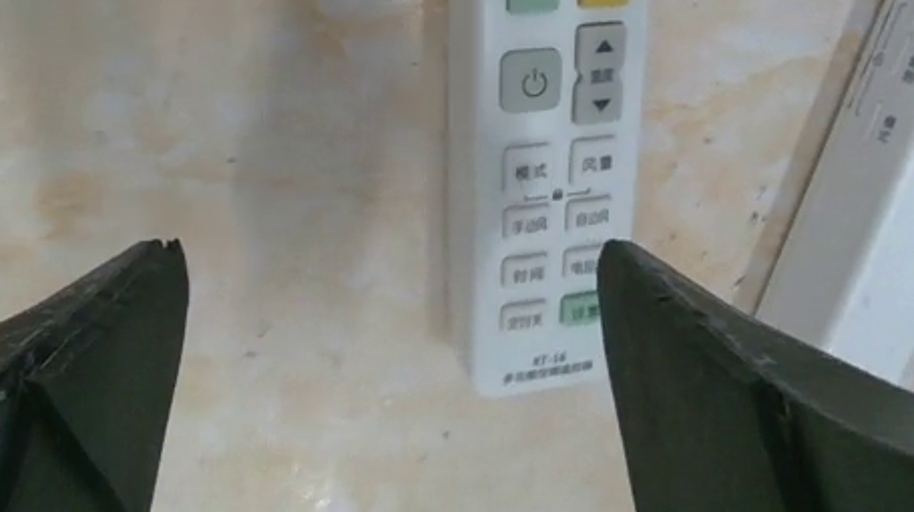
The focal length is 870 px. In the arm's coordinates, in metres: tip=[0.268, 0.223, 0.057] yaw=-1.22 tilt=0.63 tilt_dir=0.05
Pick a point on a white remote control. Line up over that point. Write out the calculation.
White remote control: at (555, 11)
Where the gripper would land: (350, 186)
Gap right in the image ≈ 0.037 m
Gap up in the image ≈ 0.039 m
Image right, in the arm's axes = (cos(yaw), sin(yaw)) = (cos(-1.22), sin(-1.22)) = (0.344, -0.939)
Image up, in the arm's axes = (-sin(yaw), cos(yaw)) = (0.939, 0.344)
Move = gap right × image right + gap up × image up = 0.037 × (0.344, -0.939) + 0.039 × (0.939, 0.344) = (0.049, -0.021) m
Goal = tip + move = (0.268, 0.223) + (0.049, -0.021) = (0.317, 0.202) m
Length of the move = √(0.049² + (-0.021)²) = 0.053 m
Lined up to begin with (within 0.02 m)? 0.053 ≥ 0.02, so no
